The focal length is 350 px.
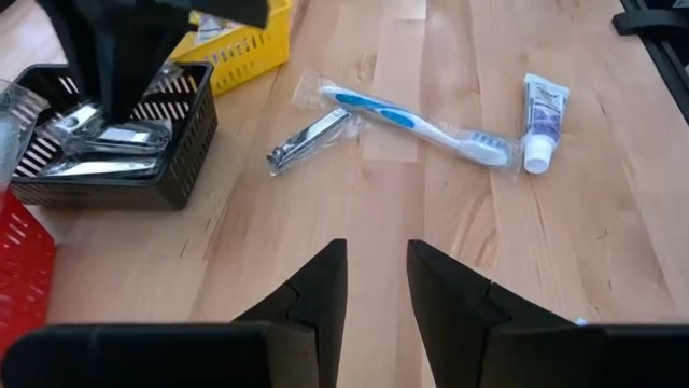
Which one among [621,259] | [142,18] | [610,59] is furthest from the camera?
[610,59]

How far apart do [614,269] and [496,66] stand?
194 millimetres

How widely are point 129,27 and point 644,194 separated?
329 mm

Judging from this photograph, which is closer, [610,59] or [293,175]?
[293,175]

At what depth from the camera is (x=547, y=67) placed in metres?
0.305

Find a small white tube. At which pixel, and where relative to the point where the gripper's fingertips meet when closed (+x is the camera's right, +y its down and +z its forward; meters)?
(540, 115), offset (0.132, -0.079, 0.145)

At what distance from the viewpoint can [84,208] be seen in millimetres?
254

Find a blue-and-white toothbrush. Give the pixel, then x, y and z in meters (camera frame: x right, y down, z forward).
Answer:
(415, 121), at (0.051, -0.058, 0.265)

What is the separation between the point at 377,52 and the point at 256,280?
0.239 metres

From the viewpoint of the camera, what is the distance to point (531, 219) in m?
0.226

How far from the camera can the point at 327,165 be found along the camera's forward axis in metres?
0.261

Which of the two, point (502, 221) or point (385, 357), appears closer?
point (385, 357)

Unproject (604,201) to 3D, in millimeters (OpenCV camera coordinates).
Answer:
(171, 3, 229)

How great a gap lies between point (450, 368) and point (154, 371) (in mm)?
60

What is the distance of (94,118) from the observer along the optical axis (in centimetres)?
21.4

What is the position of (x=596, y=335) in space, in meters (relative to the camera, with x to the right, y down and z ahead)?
(0.026, 0.014, 0.036)

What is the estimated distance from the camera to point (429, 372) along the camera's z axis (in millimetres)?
181

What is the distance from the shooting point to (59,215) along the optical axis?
253mm

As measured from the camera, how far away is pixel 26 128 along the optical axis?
7.70 inches
